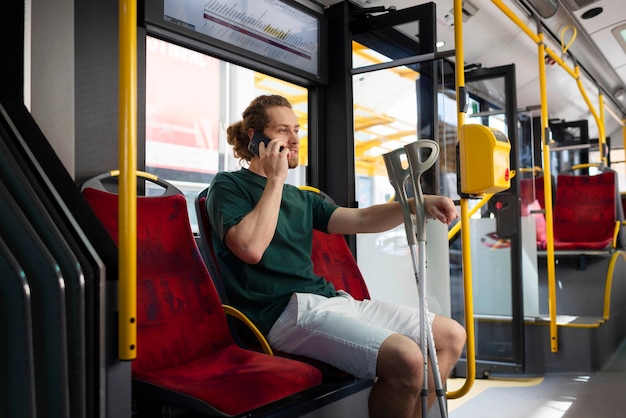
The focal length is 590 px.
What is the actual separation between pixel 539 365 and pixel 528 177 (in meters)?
1.45

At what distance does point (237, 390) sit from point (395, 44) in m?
2.65

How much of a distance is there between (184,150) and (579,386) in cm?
293

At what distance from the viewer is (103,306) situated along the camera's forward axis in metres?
1.30

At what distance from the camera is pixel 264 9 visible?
3.25 metres

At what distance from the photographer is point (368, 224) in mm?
2469

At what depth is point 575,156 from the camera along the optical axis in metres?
9.38

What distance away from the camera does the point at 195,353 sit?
80.4 inches

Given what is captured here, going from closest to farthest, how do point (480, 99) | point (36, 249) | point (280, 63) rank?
point (36, 249) → point (280, 63) → point (480, 99)

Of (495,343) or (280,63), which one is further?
(495,343)

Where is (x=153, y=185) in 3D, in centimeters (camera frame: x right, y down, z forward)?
(-77, -11, 284)

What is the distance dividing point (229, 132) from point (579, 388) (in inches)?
112

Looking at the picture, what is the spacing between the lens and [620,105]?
7805 mm

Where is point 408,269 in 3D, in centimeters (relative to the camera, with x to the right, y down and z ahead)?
(58, 36, 353)

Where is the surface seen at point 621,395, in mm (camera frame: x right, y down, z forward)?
(1891, 1143, 3588)

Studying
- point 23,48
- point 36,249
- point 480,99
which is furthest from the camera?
point 480,99

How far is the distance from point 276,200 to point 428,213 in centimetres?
62

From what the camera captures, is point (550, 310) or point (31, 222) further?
point (550, 310)

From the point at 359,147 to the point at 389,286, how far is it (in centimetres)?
92

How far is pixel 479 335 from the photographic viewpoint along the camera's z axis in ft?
14.3

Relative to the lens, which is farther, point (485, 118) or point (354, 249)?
point (485, 118)

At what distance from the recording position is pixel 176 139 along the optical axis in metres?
3.41

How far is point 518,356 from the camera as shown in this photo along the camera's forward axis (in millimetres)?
4129
